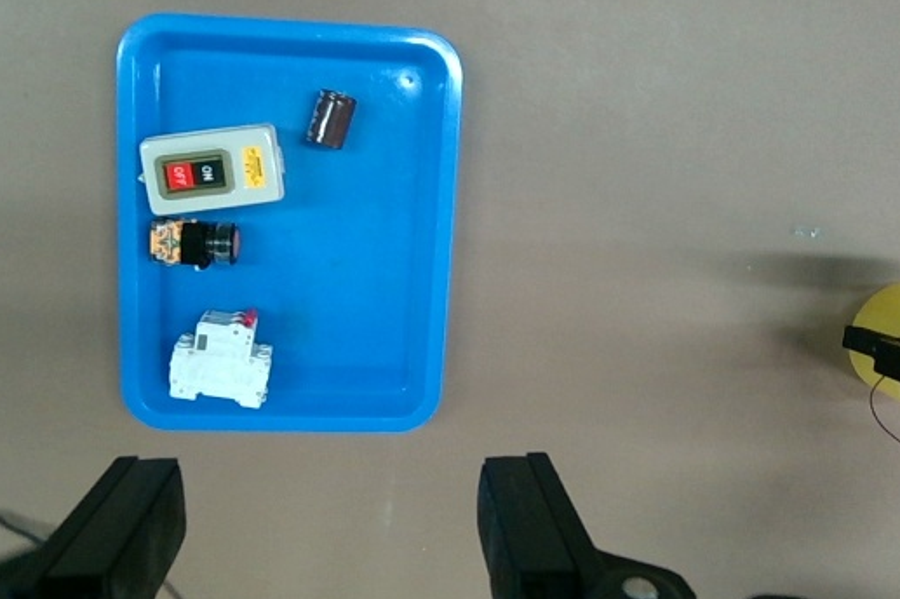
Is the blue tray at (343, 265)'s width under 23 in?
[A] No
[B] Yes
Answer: [B] Yes
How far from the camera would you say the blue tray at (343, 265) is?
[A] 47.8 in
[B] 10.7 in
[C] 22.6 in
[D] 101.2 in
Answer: [C] 22.6 in
